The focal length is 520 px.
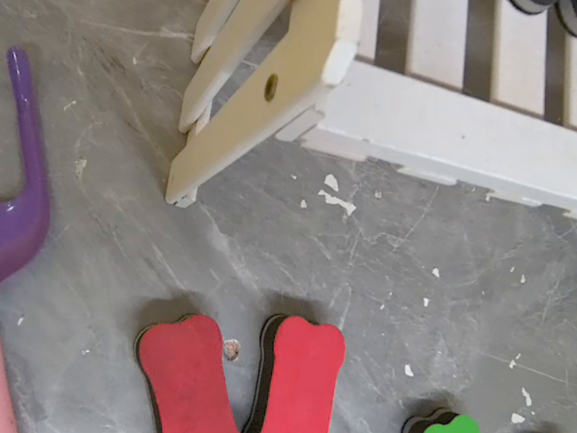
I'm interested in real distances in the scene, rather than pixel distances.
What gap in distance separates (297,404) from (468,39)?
6.50 inches

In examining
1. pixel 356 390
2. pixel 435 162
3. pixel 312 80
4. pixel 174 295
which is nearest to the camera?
pixel 312 80

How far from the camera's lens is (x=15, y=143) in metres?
0.230

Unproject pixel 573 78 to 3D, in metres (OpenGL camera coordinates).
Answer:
(0.094, 0.043, -0.186)

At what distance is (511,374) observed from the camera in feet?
1.086

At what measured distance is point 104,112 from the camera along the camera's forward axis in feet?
0.817

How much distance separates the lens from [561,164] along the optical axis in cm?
16.5

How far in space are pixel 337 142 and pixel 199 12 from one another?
0.566ft

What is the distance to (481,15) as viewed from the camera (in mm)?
185

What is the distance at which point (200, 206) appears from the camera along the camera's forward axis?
0.264 metres

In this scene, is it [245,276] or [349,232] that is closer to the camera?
[245,276]

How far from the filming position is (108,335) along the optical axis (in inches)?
9.33

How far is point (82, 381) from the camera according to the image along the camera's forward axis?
230 millimetres

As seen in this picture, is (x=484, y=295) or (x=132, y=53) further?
(x=484, y=295)

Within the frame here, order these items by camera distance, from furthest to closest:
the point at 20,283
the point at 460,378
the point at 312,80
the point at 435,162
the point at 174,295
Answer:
the point at 460,378
the point at 174,295
the point at 20,283
the point at 435,162
the point at 312,80

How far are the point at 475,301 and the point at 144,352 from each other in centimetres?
20.3

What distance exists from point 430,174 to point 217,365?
0.437 feet

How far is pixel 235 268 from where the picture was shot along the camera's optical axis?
0.877 ft

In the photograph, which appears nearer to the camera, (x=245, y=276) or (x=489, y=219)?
(x=245, y=276)

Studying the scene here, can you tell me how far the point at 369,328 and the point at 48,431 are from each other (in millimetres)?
172

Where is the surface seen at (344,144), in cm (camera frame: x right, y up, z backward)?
(1.4, 1.8, -14.1)

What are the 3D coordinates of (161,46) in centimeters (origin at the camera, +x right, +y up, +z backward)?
(-6.8, 8.4, -26.6)
